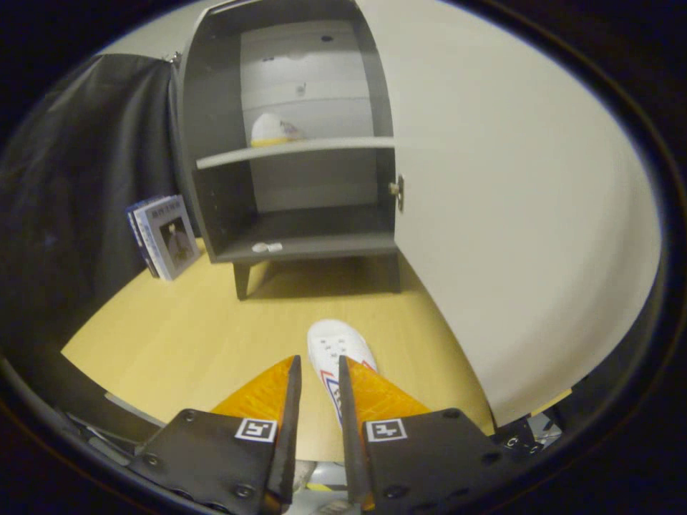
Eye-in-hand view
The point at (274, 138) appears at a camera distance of 0.31 m.
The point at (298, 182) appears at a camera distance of 0.59 m.
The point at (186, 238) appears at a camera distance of 0.59 m.
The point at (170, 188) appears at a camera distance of 0.75 m.
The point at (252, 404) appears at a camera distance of 0.08 m.
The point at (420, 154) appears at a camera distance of 0.24 m.
